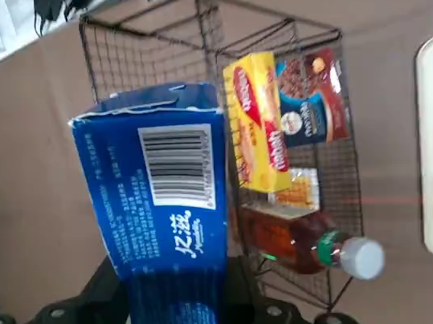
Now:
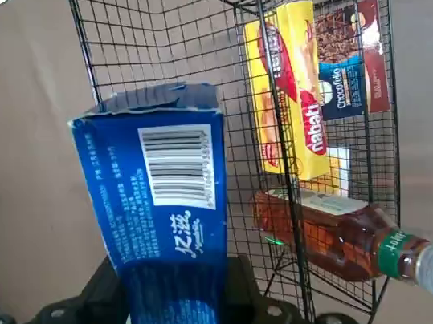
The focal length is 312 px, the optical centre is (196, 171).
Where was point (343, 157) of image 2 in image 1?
[314, 178]
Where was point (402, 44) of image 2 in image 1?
[358, 84]
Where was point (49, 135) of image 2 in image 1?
[60, 157]
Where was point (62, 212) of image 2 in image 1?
[68, 228]
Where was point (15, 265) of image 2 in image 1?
[21, 279]
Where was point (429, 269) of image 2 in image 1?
[349, 256]
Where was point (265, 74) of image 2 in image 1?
[239, 106]
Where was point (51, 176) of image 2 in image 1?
[60, 194]
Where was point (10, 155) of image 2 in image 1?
[24, 175]
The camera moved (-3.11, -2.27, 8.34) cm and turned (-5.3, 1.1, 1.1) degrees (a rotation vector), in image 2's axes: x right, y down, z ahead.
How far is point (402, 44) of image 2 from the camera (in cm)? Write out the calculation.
In image 1: (358, 84)
Lens distortion: small
With the camera's turn undone = (358, 84) rotated by (5.3, -1.1, -1.1) degrees = (353, 50)
Shift in x = 353 - 402 = -49 px
Pixels from centre = 353 - 196 = 157 px
Depth = (focal length * move right - pixels from centre * move ahead) / shift = (312 * (-3.11) - 157 * 8.34) / (-49) = (-970.32 - 1309.38) / (-49) = -2279.7 / (-49) = 46.5 cm
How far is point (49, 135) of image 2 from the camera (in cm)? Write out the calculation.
In image 1: (60, 157)
Lens distortion: small
With the camera's turn undone = (60, 157) rotated by (5.3, -1.1, -1.1) degrees = (51, 130)
Shift in y = 130 - 135 = -5 px, too small to triangulate
Estimated depth ≈ 87.5 cm
